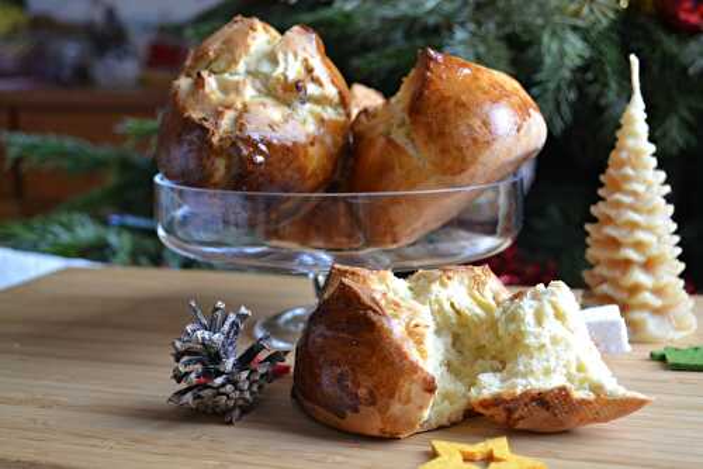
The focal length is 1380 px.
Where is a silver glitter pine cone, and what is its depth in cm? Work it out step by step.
Location: (221, 364)
Endpoints: (190, 302), (249, 410)
Apparent span = √((249 - 190)² + (410 - 302)²) = 123 px
Real span ≈ 4.5 cm
Depth = focal length · real span / apparent span = 1380 · 4.5 / 123 = 50.5 cm
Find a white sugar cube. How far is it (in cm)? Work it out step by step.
Location: (608, 328)
Endpoints: (594, 307), (622, 352)
Apparent span = √((622 - 594)² + (352 - 307)²) = 53 px
Real span ≈ 2.1 cm
Depth = focal length · real span / apparent span = 1380 · 2.1 / 53 = 54.7 cm
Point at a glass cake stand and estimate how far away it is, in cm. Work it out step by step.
Location: (335, 231)
Endpoints: (160, 237), (520, 226)
Apparent span = √((520 - 160)² + (237 - 226)²) = 360 px
Real span ≈ 15.0 cm
Depth = focal length · real span / apparent span = 1380 · 15.0 / 360 = 57.5 cm
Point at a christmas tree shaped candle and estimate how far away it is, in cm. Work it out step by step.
Location: (637, 235)
Endpoints: (631, 55), (648, 340)
Apparent span = √((648 - 631)² + (340 - 55)²) = 286 px
Real span ≈ 12.0 cm
Depth = focal length · real span / apparent span = 1380 · 12.0 / 286 = 57.9 cm
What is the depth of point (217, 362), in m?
0.502
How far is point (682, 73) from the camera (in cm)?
75.8
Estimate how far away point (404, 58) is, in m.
0.774
